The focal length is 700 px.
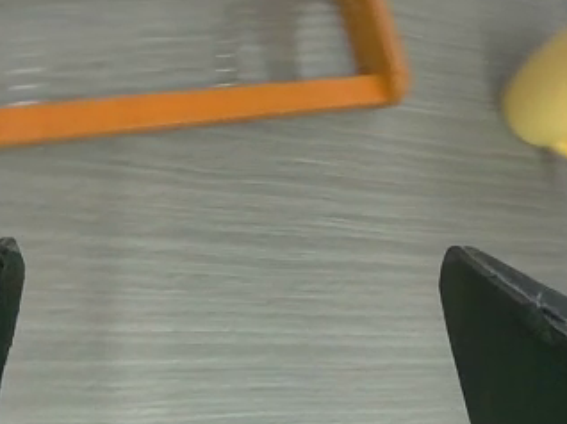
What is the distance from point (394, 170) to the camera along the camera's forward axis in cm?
48.0

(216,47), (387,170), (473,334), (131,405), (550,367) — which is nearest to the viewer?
(550,367)

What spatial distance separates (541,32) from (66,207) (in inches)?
16.04

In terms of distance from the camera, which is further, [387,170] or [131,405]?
[387,170]

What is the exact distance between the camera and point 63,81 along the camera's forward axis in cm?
40.3

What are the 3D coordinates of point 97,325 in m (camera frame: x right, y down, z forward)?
(-0.101, 0.061, 0.377)

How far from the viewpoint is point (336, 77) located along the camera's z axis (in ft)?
1.56

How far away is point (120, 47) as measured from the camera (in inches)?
16.62

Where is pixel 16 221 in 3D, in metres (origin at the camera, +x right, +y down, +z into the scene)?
(-0.144, 0.005, 0.374)

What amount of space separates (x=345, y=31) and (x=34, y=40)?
8.29 inches

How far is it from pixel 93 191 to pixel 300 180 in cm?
13.1

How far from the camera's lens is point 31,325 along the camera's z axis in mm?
364

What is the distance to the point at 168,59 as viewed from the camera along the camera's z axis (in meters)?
0.43

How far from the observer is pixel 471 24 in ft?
1.79

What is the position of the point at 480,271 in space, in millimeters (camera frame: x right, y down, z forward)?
(36, 11, 130)

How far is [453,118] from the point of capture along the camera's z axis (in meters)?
0.51

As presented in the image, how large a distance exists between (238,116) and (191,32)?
71 millimetres

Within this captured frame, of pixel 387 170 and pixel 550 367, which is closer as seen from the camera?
pixel 550 367

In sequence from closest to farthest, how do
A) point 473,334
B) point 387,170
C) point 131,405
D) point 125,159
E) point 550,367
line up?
point 550,367 → point 473,334 → point 131,405 → point 125,159 → point 387,170

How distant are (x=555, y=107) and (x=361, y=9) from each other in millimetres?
149

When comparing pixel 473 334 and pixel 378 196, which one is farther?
pixel 378 196

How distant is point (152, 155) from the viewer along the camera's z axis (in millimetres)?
414

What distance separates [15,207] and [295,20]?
22.5 centimetres
